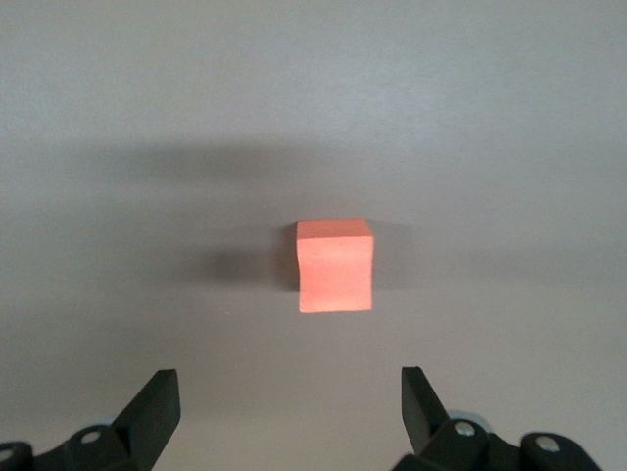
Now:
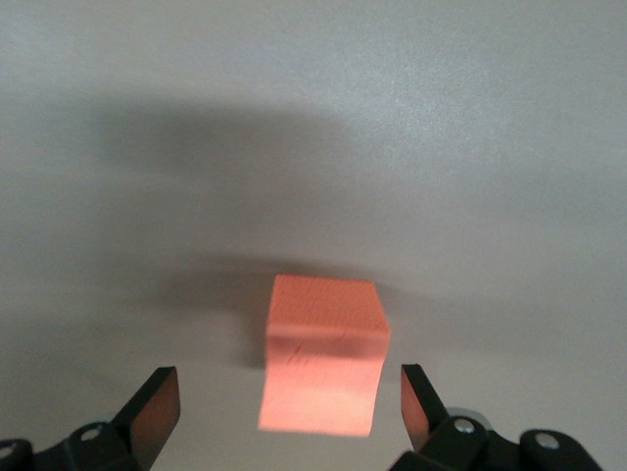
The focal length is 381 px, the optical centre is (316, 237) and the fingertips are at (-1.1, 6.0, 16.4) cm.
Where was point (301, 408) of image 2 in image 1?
[325, 295]
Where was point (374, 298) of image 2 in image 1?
[365, 226]
